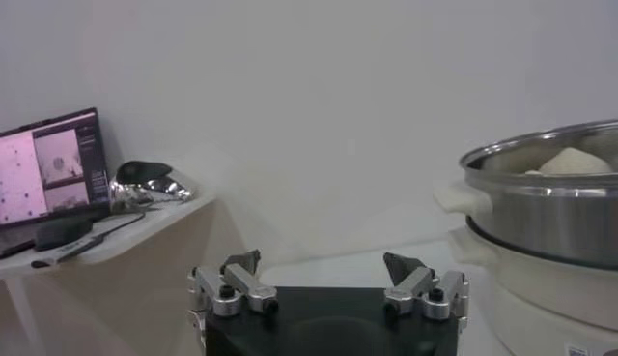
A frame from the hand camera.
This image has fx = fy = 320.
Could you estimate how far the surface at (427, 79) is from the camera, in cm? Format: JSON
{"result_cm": 64.4}
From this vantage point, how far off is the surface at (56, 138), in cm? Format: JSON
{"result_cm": 77.6}
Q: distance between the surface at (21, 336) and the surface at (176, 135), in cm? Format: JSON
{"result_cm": 80.5}
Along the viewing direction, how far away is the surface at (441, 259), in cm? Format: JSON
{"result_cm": 60.4}
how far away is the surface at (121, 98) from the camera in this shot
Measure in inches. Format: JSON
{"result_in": 30.1}
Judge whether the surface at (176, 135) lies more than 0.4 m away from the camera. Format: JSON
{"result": true}
